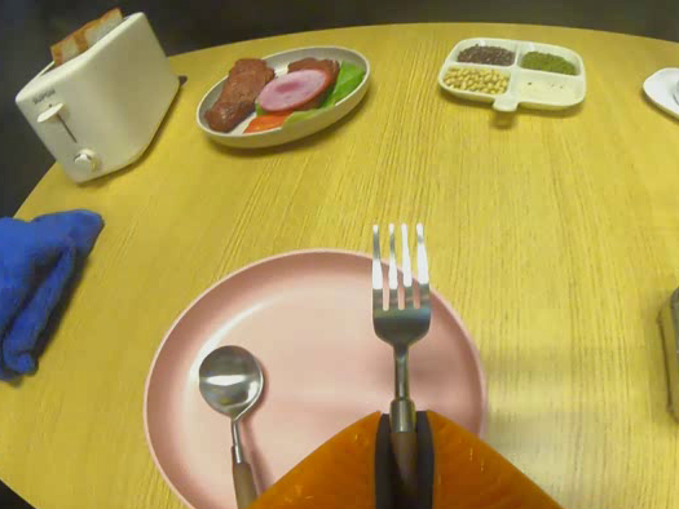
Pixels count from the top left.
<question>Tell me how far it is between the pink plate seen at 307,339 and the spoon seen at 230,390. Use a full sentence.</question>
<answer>A straight line from the pink plate seen at 307,339 to the spoon seen at 230,390 would be 0.060 metres long.</answer>
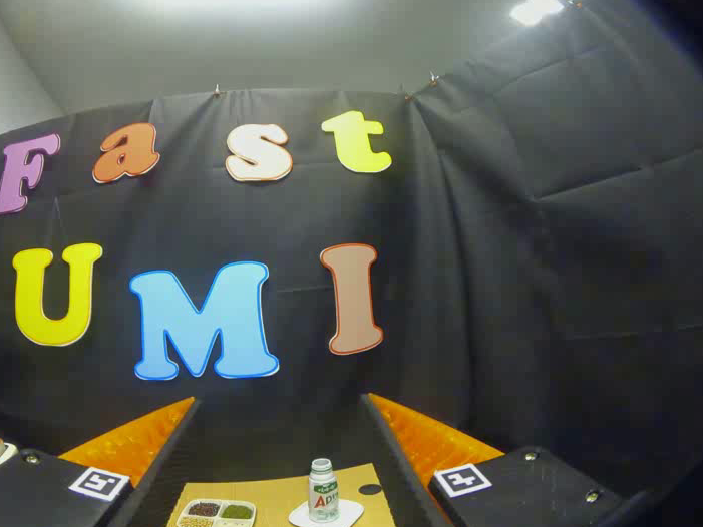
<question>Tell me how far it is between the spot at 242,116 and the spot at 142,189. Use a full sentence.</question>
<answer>A straight line from the spot at 242,116 to the spot at 142,189 would be 0.384 metres long.</answer>
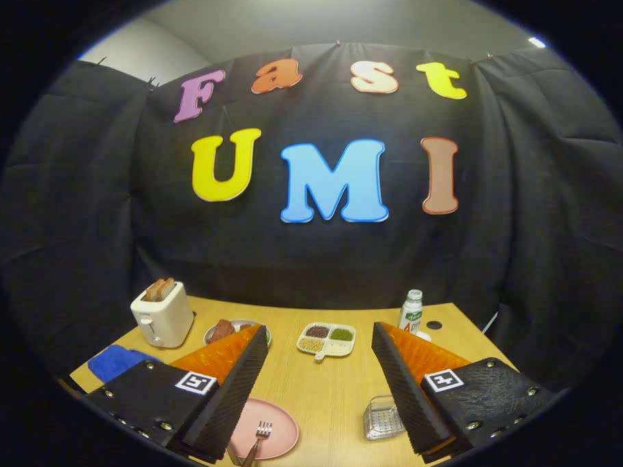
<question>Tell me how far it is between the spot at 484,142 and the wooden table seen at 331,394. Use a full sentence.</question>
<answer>A straight line from the spot at 484,142 to the wooden table seen at 331,394 would be 1.041 metres long.</answer>
